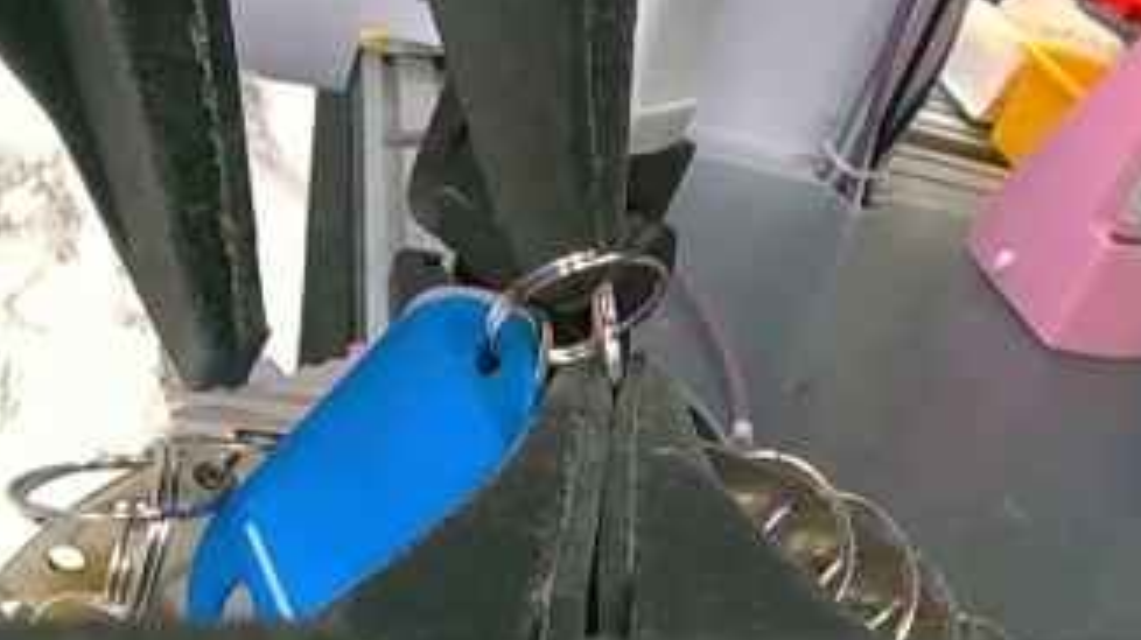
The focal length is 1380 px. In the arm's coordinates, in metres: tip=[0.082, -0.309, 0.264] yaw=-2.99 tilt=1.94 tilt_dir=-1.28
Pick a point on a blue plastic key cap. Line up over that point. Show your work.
Blue plastic key cap: pixel (414, 428)
Spot straight below the gripper: below the image
Gap right in the image ≈ -0.021 m
Gap up in the image ≈ -0.015 m, after correcting for the viewing angle (in raw pixels, the point is above the landing spot)
Image right, in the arm's axes = (cos(yaw), sin(yaw)) = (cos(-2.99), sin(-2.99)) = (-0.989, -0.151)
Image up, in the arm's axes = (-sin(yaw), cos(yaw)) = (0.151, -0.989)
Move = gap right · image right + gap up · image up = -0.021 · (-0.989, -0.151) + (-0.015) · (0.151, -0.989) = (0.019, 0.018) m
Target = tip + move = (0.082, -0.309) + (0.019, 0.018) = (0.101, -0.291) m
Distance to move = √(0.019² + 0.018²) = 0.026 m
Lined up before moving (within 0.02 m)? 0.026 ≥ 0.02, so no
